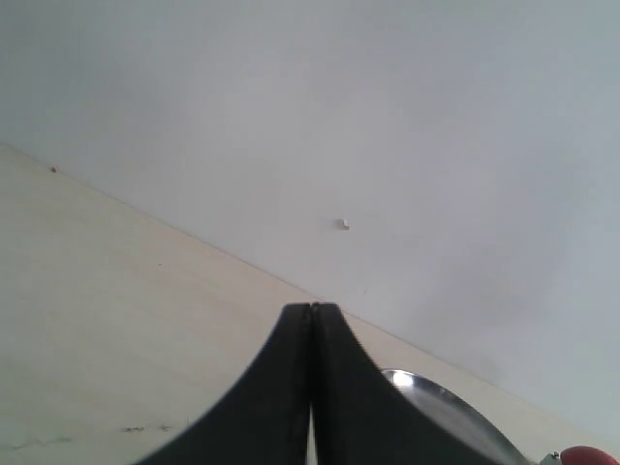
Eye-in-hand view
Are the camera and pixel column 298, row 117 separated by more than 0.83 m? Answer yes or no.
No
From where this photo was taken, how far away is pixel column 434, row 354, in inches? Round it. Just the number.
30
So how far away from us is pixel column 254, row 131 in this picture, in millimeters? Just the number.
637
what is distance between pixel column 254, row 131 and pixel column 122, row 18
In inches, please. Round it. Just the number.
8
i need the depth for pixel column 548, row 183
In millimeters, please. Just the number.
651
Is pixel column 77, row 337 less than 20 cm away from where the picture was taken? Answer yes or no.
No
